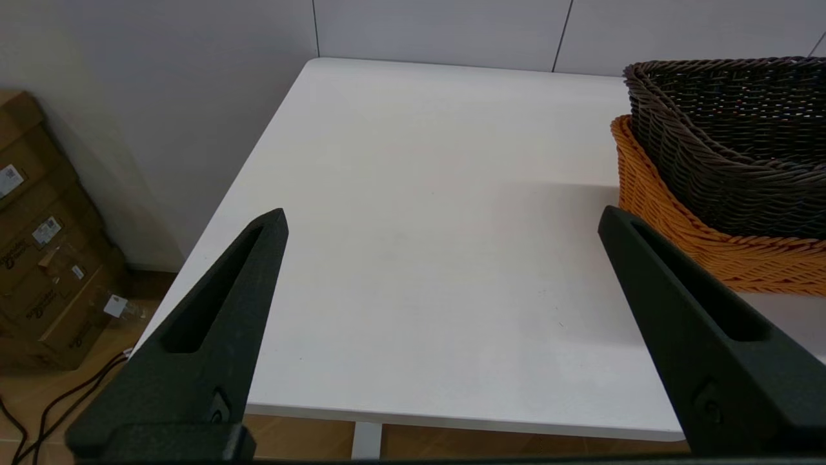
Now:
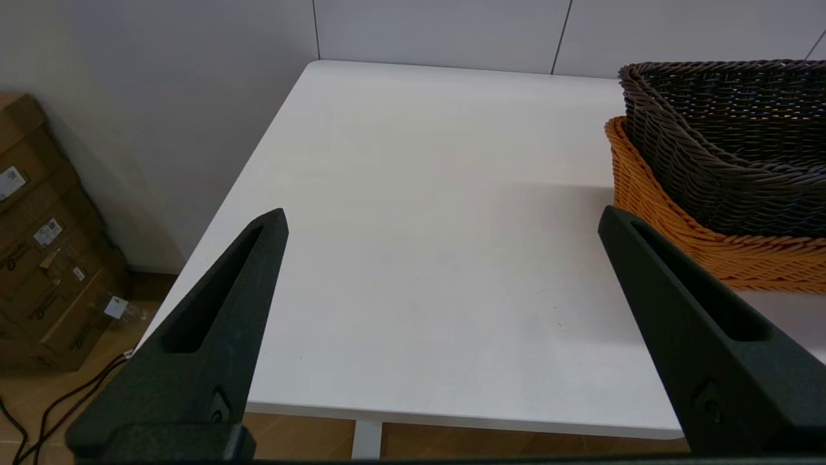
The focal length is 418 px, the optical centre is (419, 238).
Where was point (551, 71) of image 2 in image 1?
[552, 69]
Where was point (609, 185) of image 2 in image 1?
[614, 184]
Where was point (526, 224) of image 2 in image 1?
[527, 223]
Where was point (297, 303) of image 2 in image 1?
[296, 303]
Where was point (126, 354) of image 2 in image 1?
[126, 352]
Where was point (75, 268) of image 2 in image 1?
[74, 267]
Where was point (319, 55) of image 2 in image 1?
[318, 53]
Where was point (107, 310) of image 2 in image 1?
[106, 308]
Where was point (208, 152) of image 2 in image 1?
[207, 150]
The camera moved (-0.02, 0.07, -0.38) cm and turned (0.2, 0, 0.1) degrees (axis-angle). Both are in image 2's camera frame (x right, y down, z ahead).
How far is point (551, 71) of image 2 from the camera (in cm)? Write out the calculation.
Match in image 1: (552, 69)
Lens distortion: small
With the camera's turn undone = (552, 69) rotated by (-0.2, 0, -0.1) degrees = (552, 70)
Disparity in x = 552 - 551 = 1 px, too small to triangulate
Estimated depth ≈ 73.6 cm
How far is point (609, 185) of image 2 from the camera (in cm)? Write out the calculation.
Match in image 1: (614, 184)
Lens distortion: small
With the camera's turn undone = (614, 184) rotated by (-0.2, 0, -0.1) degrees = (614, 185)
Disparity in x = 614 - 609 = 5 px, too small to triangulate
Estimated depth ≈ 49.8 cm
